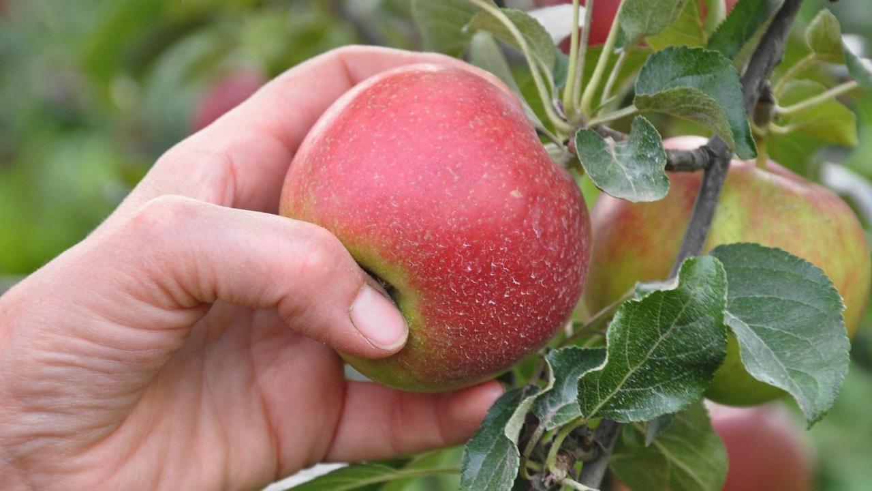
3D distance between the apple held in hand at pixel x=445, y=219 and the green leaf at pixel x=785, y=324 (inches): 3
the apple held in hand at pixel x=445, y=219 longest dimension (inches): 3
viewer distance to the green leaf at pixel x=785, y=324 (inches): 13
